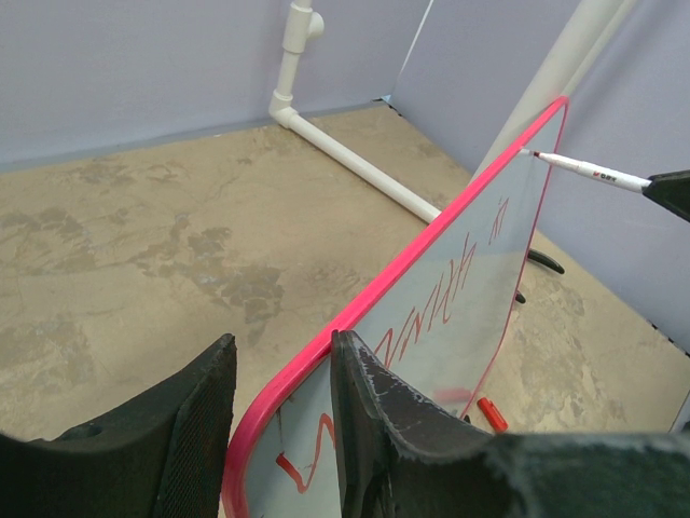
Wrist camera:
Question: Is the surface at <129, 418> farther from the camera than the surface at <248, 217>, or is it the other way around?
Answer: The surface at <248, 217>

Question: How far does the camera sit from the surface at <538, 73>? Report lengths in inches.
Answer: 29.9 in

Question: What's the spatial distance between the surface at <147, 268> and the surface at <149, 213>? Report lengths in inches.
Answer: 3.5 in

Question: If you measured straight from the surface at <538, 73> to the surface at <70, 48> with a ruler, what would you get? Report lengths in inches.
Answer: 26.6 in

Question: From this vantage point, how far off is the surface at <147, 268>? Report lengths in inches.
Answer: 19.4 in

